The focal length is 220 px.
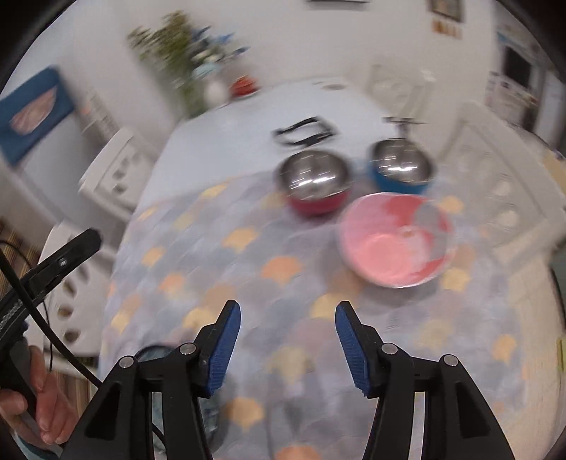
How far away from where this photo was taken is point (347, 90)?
0.65 meters

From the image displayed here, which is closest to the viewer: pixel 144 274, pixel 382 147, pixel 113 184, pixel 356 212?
pixel 356 212

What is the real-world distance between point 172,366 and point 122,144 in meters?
0.86

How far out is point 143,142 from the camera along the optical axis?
0.67 m

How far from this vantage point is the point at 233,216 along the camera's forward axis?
1.251 feet

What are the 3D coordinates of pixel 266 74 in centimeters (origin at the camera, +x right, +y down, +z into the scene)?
(-8.1, -78.3, 72.8)

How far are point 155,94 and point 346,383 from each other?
3.455 ft

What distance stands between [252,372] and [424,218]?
30.3cm

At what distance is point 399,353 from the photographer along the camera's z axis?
0.07 meters

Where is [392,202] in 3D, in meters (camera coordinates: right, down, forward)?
(0.149, -0.067, 0.271)

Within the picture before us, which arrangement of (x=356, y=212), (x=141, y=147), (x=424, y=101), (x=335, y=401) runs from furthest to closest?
(x=141, y=147) → (x=424, y=101) → (x=356, y=212) → (x=335, y=401)

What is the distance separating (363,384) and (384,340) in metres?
0.20

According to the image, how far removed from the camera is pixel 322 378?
0.23 metres

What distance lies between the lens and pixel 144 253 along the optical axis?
383mm

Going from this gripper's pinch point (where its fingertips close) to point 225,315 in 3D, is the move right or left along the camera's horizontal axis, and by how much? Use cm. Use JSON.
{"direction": "left", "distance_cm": 3.0}

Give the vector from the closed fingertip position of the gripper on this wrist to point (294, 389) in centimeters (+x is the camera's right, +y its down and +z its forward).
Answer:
(1.0, 13.0, 9.7)

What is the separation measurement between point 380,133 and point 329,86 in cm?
44.9

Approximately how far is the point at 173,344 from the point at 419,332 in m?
0.35

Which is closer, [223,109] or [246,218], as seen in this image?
[246,218]

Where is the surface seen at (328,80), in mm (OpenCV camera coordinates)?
(194, -760, 739)

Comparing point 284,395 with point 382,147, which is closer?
point 284,395

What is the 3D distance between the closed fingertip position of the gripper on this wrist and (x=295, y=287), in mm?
166

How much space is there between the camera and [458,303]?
229 millimetres

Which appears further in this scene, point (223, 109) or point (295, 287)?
point (223, 109)

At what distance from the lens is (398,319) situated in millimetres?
243

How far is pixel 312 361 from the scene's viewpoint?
0.790ft

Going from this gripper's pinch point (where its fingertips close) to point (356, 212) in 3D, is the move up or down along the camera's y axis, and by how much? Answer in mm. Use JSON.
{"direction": "up", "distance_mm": 87}
